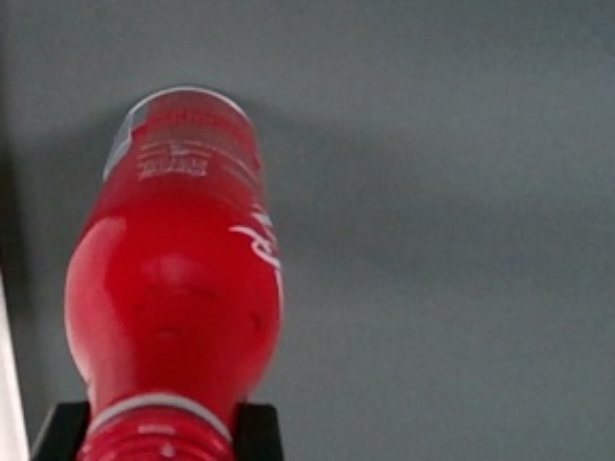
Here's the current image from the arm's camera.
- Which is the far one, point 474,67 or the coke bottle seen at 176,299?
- The farther one is point 474,67.
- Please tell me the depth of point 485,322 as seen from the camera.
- About 335 mm from the camera.
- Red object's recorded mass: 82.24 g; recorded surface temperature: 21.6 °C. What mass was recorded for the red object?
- The recorded mass is 82.24 g.
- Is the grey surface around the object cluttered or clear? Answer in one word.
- Clear
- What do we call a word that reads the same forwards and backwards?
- A word that reads the same both ways is called a palindrome.
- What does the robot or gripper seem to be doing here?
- It seems to be gripping a red bottle by its neck end.
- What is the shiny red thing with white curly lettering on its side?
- It is a red bottle that looks like a Coke bottle.
